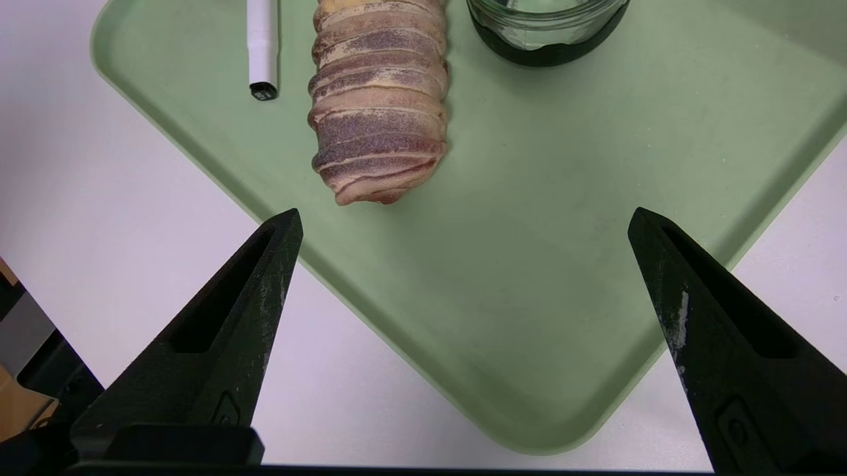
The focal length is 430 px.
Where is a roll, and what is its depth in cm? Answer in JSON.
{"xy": [378, 112], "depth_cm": 19.1}
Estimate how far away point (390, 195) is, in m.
0.21
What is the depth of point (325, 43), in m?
0.21
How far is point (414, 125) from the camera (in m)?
0.19
